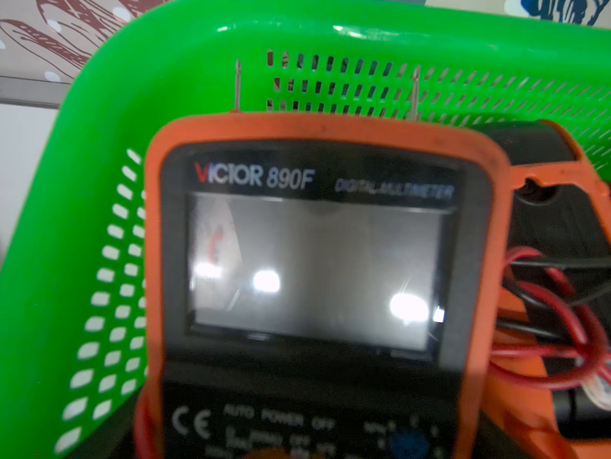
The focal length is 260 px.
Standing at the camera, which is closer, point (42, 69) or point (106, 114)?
point (106, 114)

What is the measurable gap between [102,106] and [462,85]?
158 millimetres

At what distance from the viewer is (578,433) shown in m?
0.087

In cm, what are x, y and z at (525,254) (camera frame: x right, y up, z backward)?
(8.1, -0.9, -9.8)

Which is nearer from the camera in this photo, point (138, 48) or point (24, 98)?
point (138, 48)

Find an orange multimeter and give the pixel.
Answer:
(311, 258)

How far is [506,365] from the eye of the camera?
8.9cm

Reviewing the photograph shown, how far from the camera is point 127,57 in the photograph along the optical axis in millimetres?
92

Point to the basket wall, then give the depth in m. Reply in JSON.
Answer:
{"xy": [54, 238], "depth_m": 0.076}

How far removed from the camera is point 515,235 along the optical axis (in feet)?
0.341

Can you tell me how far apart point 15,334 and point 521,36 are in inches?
8.38

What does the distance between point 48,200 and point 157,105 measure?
52 mm

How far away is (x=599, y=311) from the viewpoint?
3.65 inches

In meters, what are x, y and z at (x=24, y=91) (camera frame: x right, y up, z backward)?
(-0.240, 0.110, -0.208)

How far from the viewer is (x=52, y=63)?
0.203 m

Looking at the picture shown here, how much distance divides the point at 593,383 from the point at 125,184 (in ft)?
0.572

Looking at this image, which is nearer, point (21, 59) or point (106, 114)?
point (106, 114)

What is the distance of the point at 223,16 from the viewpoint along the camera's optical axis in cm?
10.2

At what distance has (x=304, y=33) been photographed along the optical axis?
0.107m
